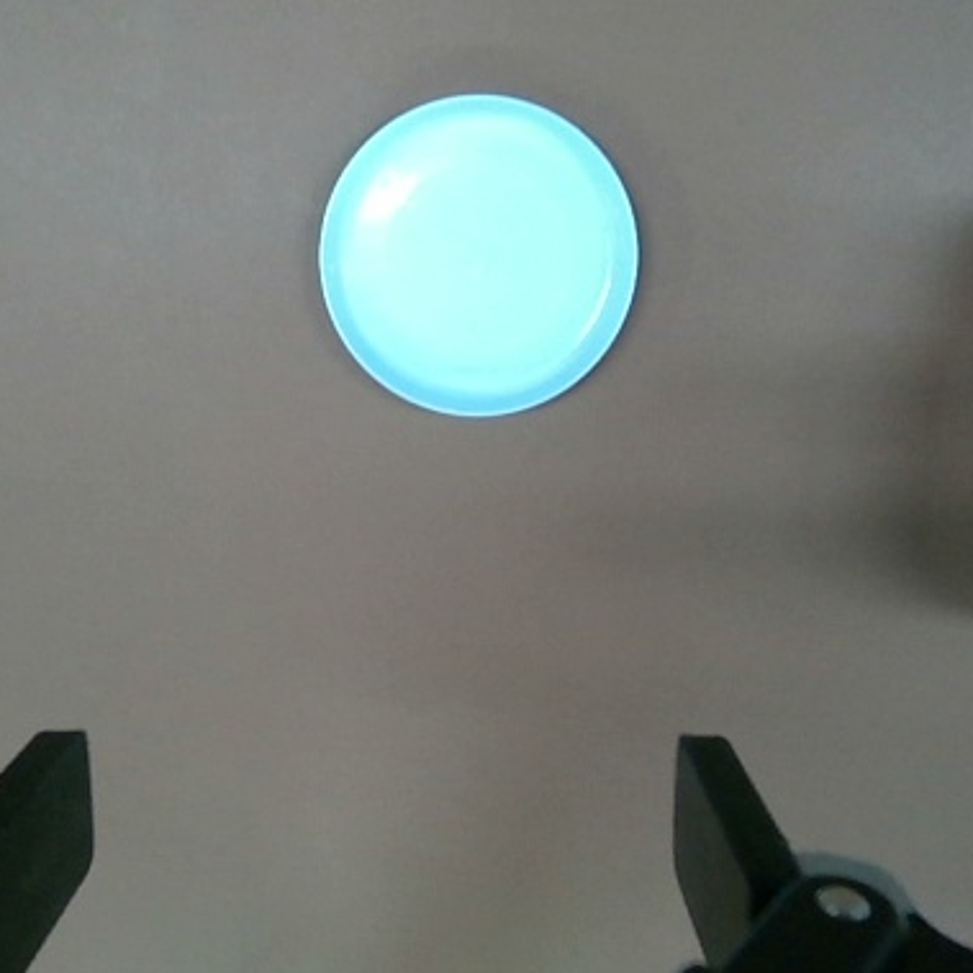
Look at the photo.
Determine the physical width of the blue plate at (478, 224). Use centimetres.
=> Roughly 18.6 cm.
